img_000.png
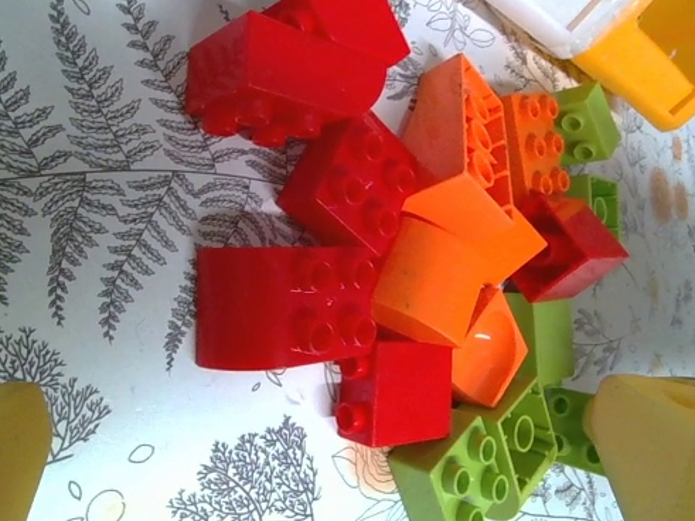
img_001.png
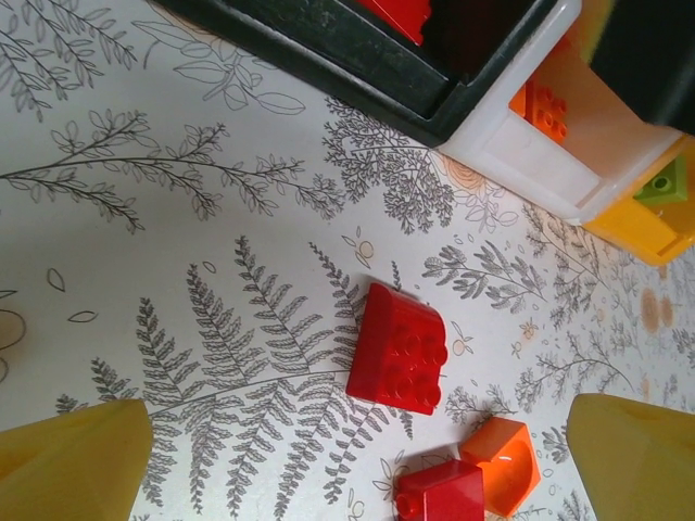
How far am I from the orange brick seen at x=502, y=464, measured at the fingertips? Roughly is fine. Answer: The separation between the fingertips and the orange brick seen at x=502, y=464 measures 15 centimeters.
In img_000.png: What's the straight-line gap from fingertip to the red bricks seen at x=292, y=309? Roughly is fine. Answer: Measured from the fingertips, the red bricks seen at x=292, y=309 is 5 centimeters away.
